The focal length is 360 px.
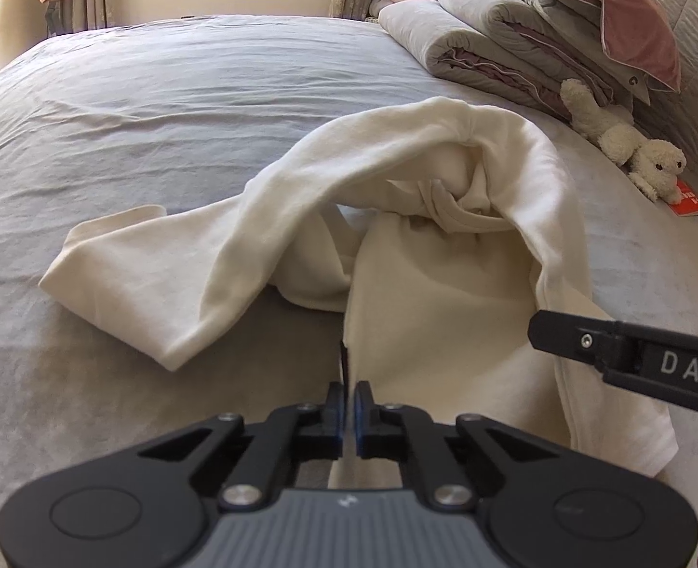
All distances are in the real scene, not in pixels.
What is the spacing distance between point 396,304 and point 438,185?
89 mm

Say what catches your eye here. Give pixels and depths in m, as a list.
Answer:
- cream sweatshirt (423, 302): 0.193 m

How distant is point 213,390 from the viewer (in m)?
0.166

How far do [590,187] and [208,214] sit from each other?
19.93 inches

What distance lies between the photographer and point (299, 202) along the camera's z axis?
16.9 cm

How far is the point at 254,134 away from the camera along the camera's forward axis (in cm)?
34.5

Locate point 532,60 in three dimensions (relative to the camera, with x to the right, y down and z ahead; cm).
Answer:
(39.0, -48.4, 58.9)

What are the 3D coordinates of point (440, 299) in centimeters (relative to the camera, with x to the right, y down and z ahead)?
(5.1, 0.9, 19.6)

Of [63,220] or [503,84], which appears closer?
[63,220]

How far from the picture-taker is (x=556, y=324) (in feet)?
0.427

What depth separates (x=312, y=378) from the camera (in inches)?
7.09

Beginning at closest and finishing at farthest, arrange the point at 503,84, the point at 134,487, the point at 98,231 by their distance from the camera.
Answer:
the point at 134,487 → the point at 98,231 → the point at 503,84

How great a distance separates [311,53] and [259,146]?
45.6 cm

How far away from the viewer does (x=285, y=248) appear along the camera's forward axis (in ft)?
0.558

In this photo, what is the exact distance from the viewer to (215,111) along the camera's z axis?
0.372m

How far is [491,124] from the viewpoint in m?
0.230

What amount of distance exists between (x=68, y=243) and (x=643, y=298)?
509 millimetres
